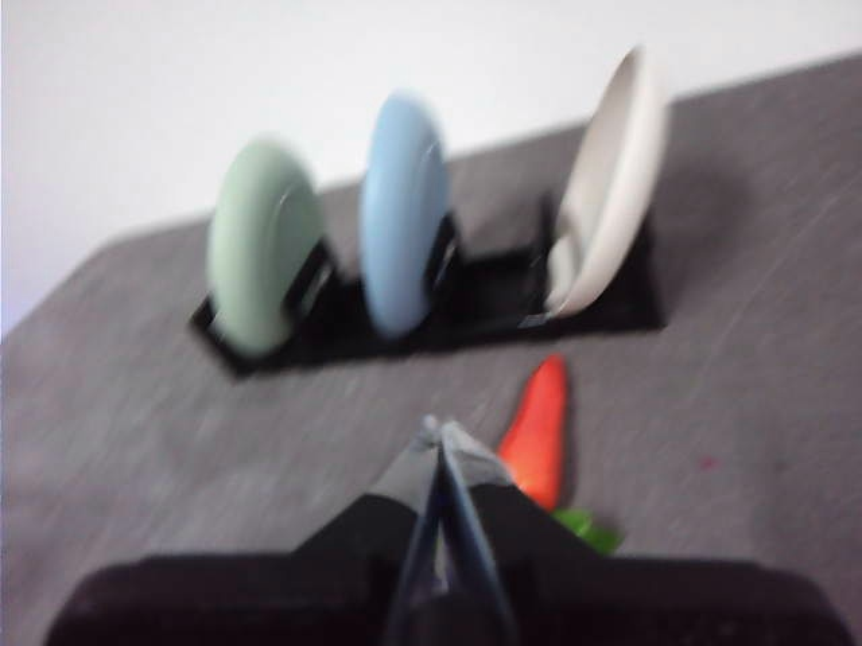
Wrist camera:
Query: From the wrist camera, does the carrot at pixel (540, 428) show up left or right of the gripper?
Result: right
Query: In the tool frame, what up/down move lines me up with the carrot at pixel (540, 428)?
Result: down: 12.9 cm
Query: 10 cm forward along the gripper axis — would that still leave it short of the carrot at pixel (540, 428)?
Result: yes
